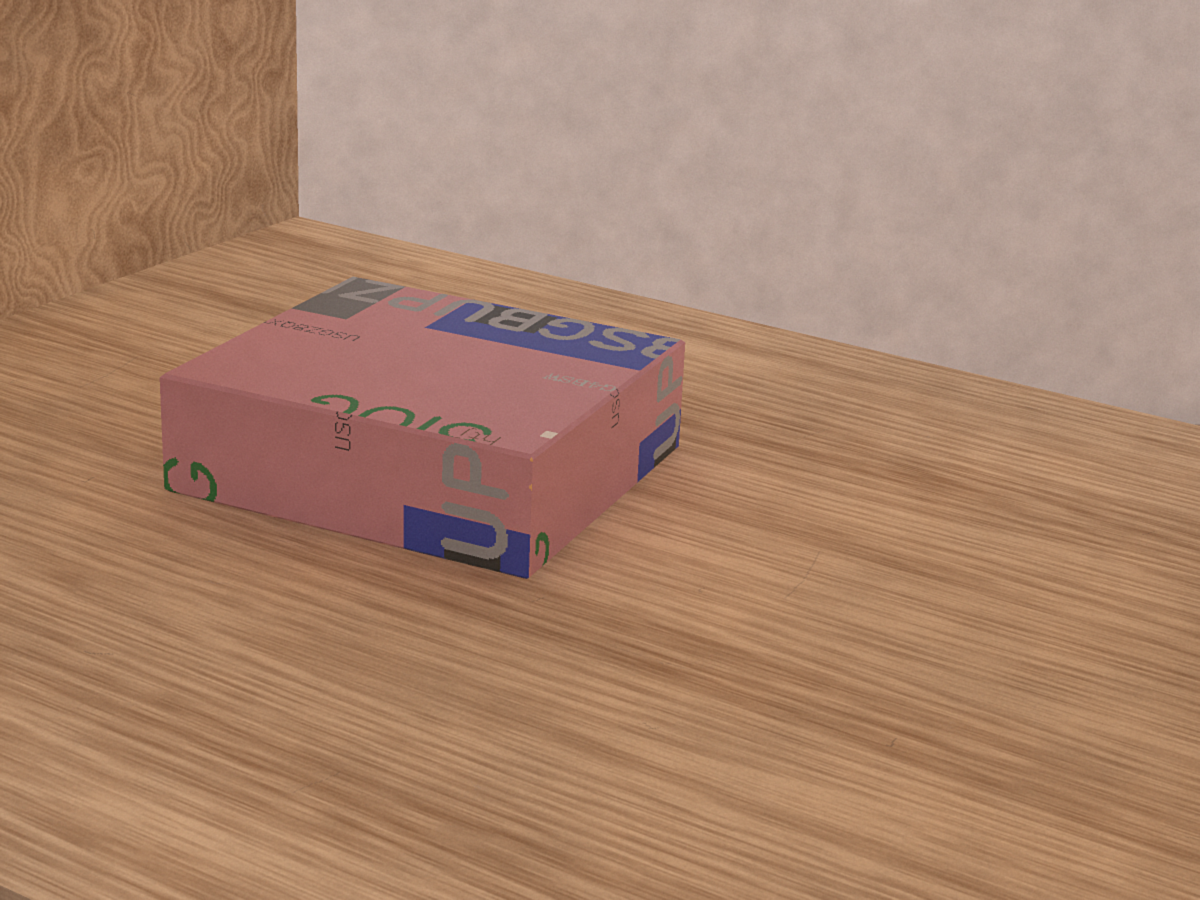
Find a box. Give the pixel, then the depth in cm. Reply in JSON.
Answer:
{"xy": [425, 422], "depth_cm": 41.4}

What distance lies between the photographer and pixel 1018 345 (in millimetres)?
3266

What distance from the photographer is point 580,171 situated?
317.6 cm

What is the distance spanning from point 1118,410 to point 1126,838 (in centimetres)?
19.7

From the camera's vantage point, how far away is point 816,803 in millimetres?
340

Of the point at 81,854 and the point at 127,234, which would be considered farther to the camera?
the point at 127,234

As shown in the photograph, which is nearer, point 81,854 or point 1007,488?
point 81,854

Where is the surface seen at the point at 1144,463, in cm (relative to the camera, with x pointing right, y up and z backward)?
(12.7, -0.3, -48.2)

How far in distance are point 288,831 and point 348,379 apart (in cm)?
13.1

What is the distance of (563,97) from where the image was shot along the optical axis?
10.276 ft

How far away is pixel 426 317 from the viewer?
0.472 m

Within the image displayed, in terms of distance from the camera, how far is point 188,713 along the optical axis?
1.175 feet

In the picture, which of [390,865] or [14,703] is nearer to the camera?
[390,865]

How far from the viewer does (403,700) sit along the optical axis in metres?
0.366

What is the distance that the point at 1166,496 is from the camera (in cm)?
46.4

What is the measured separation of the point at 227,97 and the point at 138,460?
0.171 meters

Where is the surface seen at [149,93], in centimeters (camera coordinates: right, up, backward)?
(-12.3, 9.8, -56.6)

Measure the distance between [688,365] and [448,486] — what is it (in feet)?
0.433
